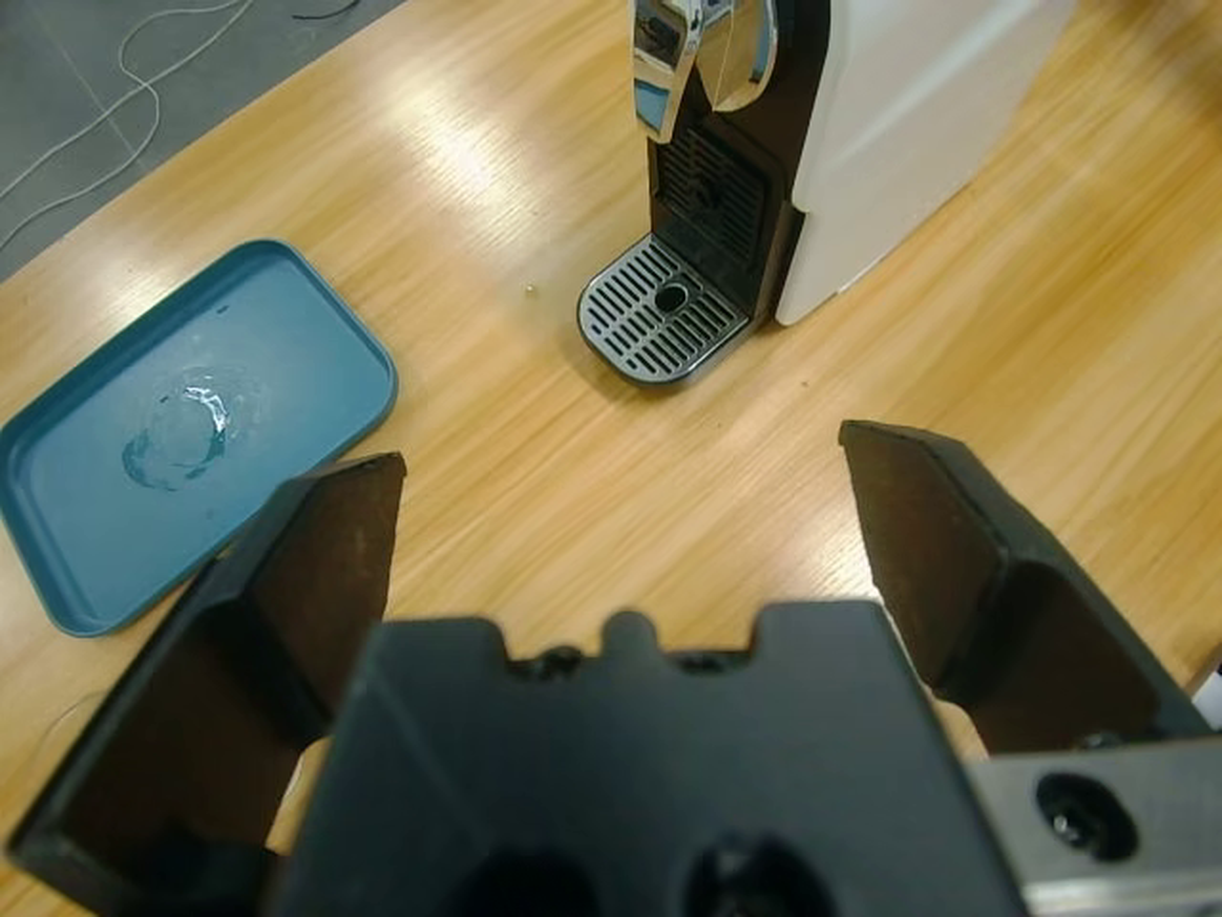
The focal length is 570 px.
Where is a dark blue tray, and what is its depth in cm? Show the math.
Position in the image: (249, 377)
Edges: (22, 558), (343, 301)
Size in pixels = sqrt((343 - 22)^2 + (558 - 301)^2) = 411 px
True size: about 24.2 cm
Distance = focal length * true size / size in pixels = 570 * 24.2 / 411 = 33.6 cm
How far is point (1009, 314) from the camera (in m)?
0.334
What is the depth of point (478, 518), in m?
0.322
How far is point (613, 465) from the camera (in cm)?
32.6
